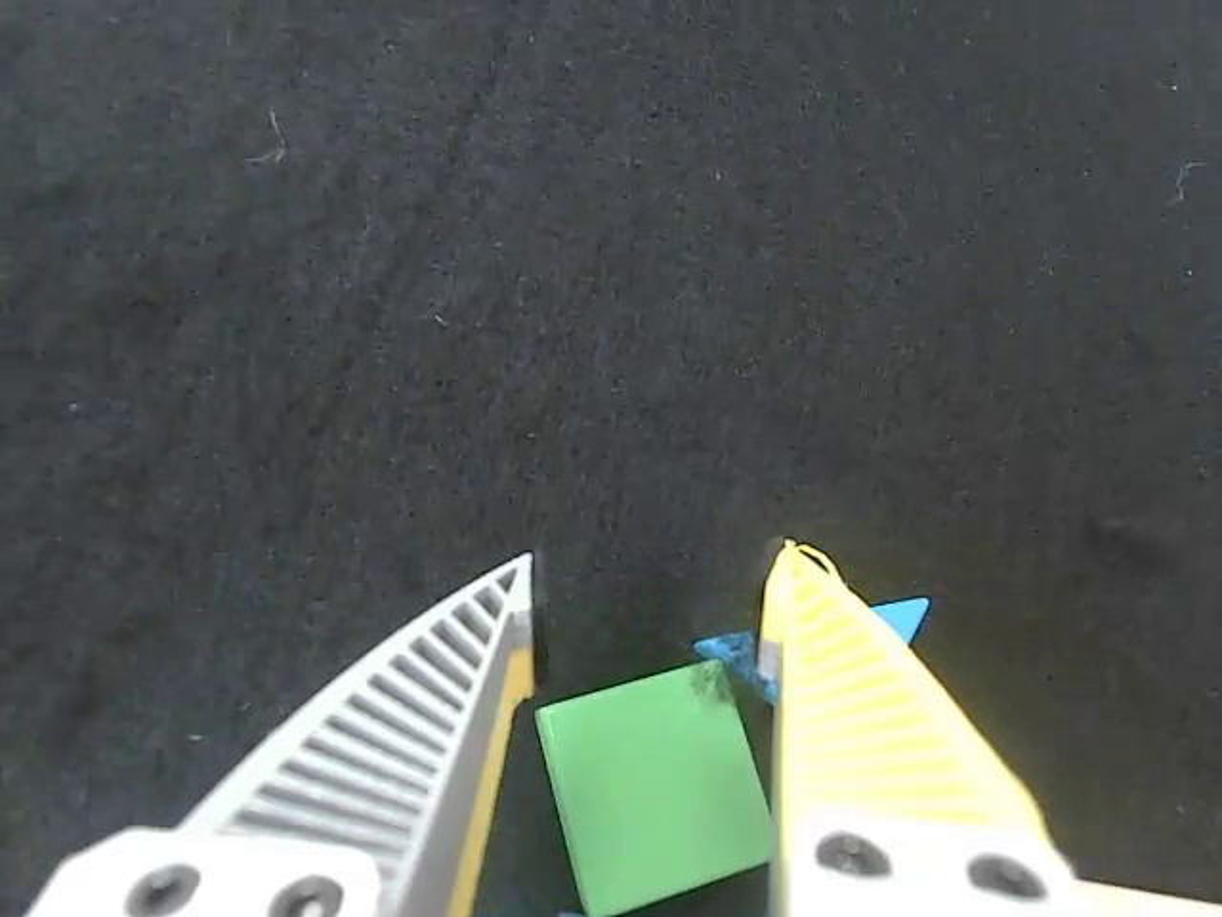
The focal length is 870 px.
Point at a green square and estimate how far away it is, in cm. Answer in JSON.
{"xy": [650, 784], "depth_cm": 14.9}
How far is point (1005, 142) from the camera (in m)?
0.22
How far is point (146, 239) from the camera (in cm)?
17.9
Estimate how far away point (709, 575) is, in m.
0.17
